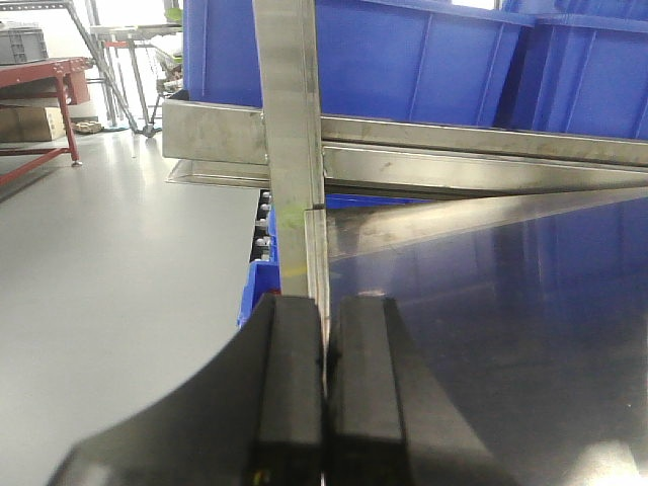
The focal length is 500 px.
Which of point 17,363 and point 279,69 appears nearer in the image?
point 279,69

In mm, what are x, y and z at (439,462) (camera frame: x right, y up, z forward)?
(17, -32, 66)

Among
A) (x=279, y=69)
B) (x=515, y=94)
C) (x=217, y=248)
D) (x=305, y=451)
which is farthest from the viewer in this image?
(x=217, y=248)

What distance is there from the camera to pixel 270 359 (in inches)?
3.55

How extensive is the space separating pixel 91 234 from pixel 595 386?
2.381 m

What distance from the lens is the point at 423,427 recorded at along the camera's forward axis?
0.240 ft

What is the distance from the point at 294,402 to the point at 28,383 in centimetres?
158.1

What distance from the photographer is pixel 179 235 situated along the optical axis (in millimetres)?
2304

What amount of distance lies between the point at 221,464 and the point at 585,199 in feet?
2.040

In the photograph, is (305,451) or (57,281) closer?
(305,451)

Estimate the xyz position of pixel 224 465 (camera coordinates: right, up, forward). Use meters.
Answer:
(-0.010, -0.030, 0.061)

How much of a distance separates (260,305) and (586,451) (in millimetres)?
235

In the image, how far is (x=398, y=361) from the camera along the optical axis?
9.0cm

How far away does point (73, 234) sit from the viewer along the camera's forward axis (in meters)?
2.383

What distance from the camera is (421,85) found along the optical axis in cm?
68.3

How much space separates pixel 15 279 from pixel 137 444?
2226mm

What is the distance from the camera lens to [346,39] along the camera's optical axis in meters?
0.654

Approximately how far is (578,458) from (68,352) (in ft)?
5.080

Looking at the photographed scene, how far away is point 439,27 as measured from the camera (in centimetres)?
65.3

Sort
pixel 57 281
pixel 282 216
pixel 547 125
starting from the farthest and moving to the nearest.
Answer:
pixel 57 281, pixel 547 125, pixel 282 216

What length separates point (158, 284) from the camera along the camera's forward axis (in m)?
1.883

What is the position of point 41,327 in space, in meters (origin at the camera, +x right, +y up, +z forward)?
(-0.874, -0.346, 1.646)

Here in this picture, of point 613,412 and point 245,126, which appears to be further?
point 245,126
